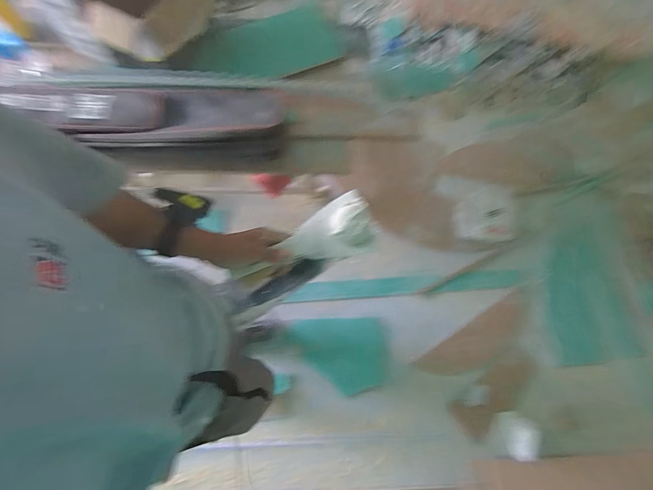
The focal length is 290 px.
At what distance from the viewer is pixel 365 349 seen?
1353 millimetres

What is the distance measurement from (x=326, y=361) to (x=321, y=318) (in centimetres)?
18.7

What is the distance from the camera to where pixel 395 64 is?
182.1cm

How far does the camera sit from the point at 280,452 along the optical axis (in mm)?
1223

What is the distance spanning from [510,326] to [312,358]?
95.5 cm

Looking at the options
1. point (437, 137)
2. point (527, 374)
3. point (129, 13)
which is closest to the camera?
point (129, 13)

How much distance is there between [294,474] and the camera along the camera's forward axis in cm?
120.9

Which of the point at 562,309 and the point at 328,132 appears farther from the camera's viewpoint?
the point at 562,309

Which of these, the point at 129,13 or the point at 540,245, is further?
the point at 540,245

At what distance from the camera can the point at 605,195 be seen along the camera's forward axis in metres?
1.609

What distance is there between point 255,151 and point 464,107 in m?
1.550

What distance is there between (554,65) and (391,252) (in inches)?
59.82

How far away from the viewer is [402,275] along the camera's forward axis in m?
1.448

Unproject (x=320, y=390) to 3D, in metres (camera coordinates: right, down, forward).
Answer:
(-0.026, 0.640, 1.275)

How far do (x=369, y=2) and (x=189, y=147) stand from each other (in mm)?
1940

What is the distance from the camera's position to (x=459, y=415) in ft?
4.181

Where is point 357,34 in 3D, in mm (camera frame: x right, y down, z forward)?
(93, -639, 877)

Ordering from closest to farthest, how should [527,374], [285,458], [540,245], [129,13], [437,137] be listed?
[129,13], [285,458], [527,374], [540,245], [437,137]

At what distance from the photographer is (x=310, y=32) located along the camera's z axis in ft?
2.892

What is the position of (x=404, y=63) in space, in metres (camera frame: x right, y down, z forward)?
(0.487, -1.135, 1.805)

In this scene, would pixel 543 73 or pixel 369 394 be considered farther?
pixel 543 73

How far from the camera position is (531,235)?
1508mm

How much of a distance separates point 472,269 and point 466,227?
23.4 cm
